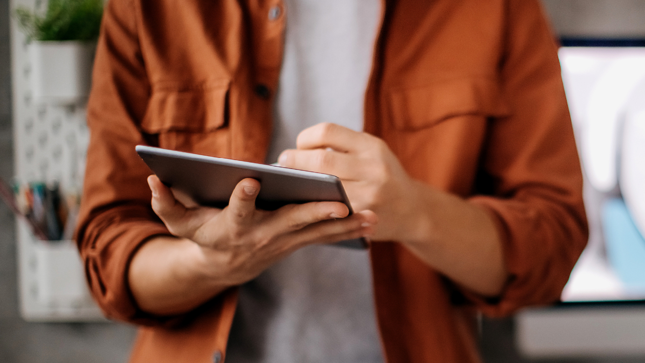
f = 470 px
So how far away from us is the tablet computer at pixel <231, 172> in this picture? 37.7cm.
